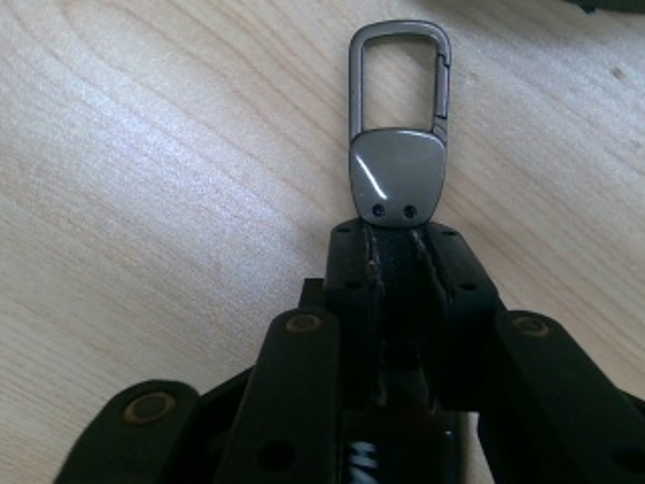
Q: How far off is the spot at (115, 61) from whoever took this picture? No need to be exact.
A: about 10 cm
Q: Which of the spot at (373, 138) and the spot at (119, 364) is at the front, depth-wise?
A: the spot at (373, 138)
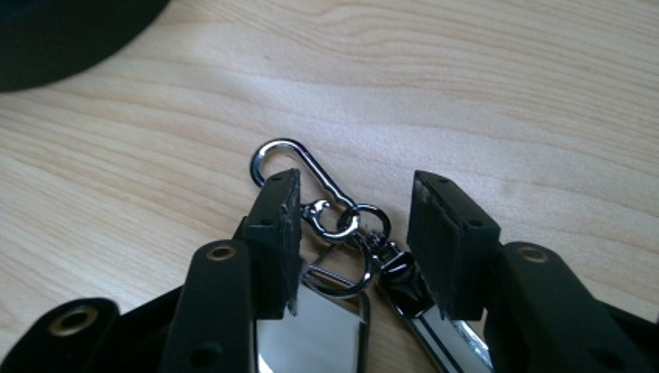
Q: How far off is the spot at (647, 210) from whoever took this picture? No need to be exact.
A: about 12 cm
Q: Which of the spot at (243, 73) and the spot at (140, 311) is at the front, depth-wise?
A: the spot at (140, 311)
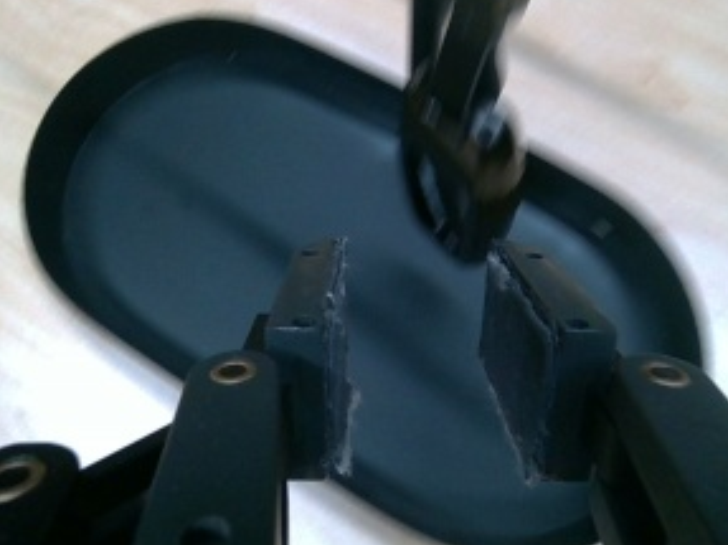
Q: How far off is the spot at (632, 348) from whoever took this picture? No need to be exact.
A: about 23 cm
